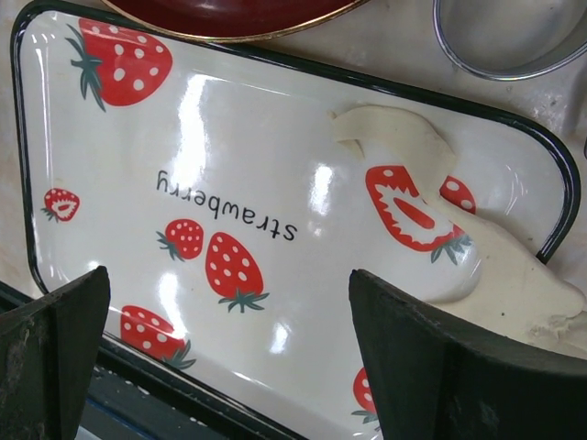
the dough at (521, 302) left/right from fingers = Right 14.2 cm.
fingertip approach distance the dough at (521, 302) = 1.3 cm.
